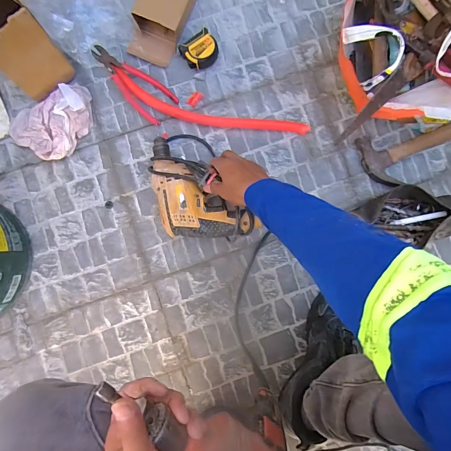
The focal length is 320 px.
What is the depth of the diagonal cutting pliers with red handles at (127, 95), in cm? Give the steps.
Endpoints: (94, 44), (159, 124)
Actual size ~ 20.4 cm
Size in the image = sqrt((159 - 94)**2 + (124 - 44)**2) = 103 px
Depth = focal length * actual size / size in the image = 320 * 20.4 / 103 = 63.4 cm
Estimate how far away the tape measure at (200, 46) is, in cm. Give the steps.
Endpoints: (185, 60), (215, 39)
Actual size ~ 7.4 cm
Size in the image = sqrt((215 - 185)**2 + (60 - 39)**2) = 37 px
Depth = focal length * actual size / size in the image = 320 * 7.4 / 37 = 64.0 cm
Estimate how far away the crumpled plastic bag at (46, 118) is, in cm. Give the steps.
Endpoints: (10, 124), (93, 124)
Actual size ~ 16.3 cm
Size in the image = 93 - 10 = 83 px
Depth = focal length * actual size / size in the image = 320 * 16.3 / 83 = 62.8 cm
